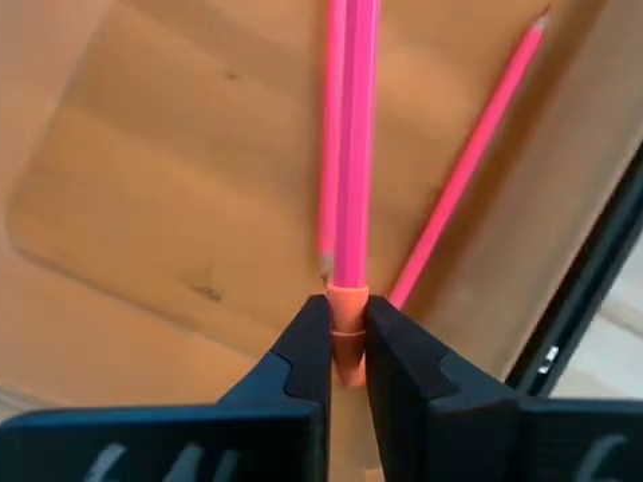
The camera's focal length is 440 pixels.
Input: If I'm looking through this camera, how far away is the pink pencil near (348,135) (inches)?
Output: Somewhere near 3.8 in.
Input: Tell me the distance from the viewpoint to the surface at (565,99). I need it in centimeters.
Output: Depth: 19.0 cm.
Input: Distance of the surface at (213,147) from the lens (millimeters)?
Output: About 177 mm from the camera.
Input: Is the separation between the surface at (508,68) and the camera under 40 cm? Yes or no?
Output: Yes
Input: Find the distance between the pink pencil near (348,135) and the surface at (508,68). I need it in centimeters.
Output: About 14.0 cm.
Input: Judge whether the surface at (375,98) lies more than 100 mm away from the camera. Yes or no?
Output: Yes
